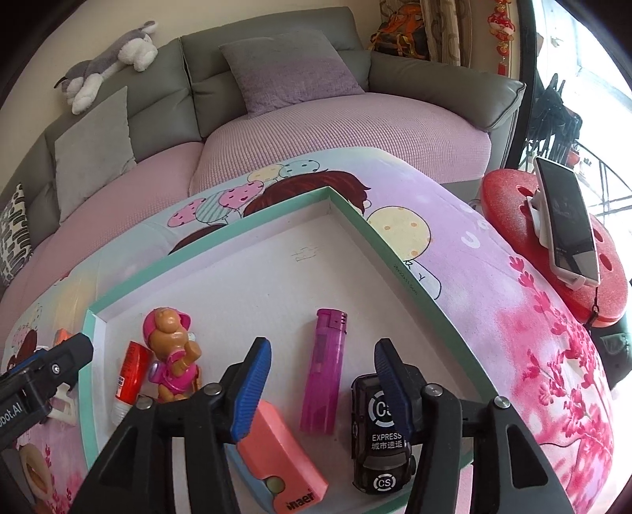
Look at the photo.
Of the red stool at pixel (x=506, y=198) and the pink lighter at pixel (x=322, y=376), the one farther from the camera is the red stool.
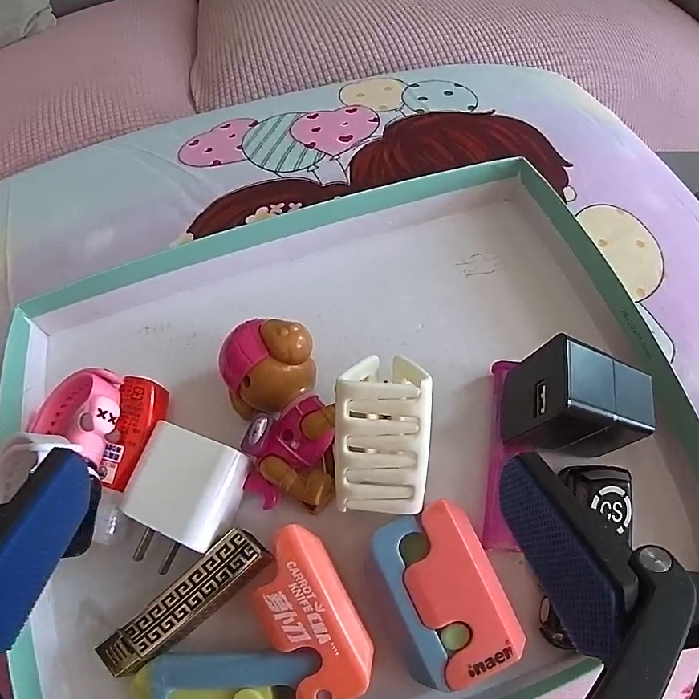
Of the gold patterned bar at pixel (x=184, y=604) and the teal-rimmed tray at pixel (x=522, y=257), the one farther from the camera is the teal-rimmed tray.
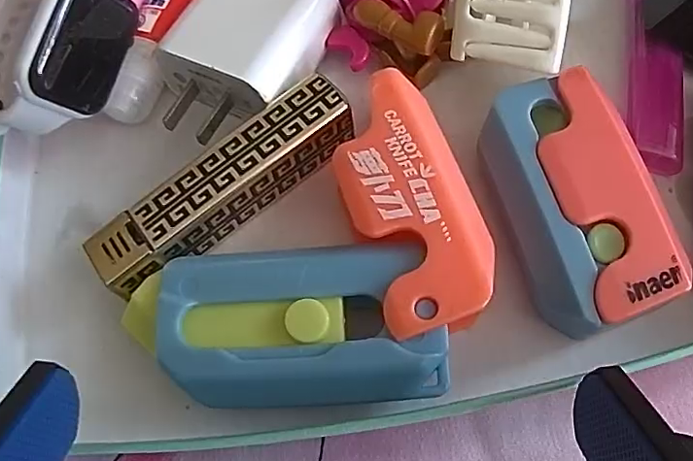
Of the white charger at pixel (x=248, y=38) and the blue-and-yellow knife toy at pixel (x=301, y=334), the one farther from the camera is the white charger.
